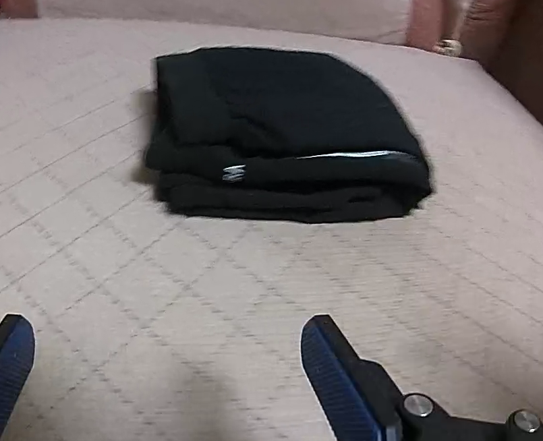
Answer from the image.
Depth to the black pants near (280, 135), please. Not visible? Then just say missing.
25.5 centimeters
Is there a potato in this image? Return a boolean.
false
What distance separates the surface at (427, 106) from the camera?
48.0 centimeters
